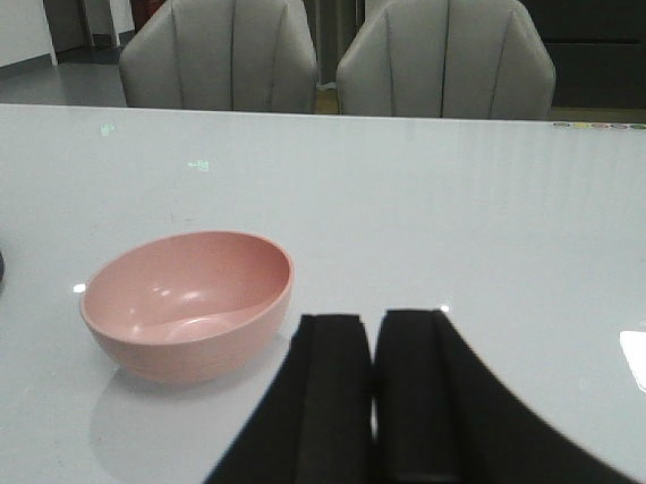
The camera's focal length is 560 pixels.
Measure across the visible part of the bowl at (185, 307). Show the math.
Real size ≈ 12.5 cm
Edges: (81, 307), (287, 307)
Size in pixels = 287 - 81 = 206 px
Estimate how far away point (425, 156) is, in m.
0.74
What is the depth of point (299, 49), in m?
1.27
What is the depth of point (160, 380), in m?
0.31
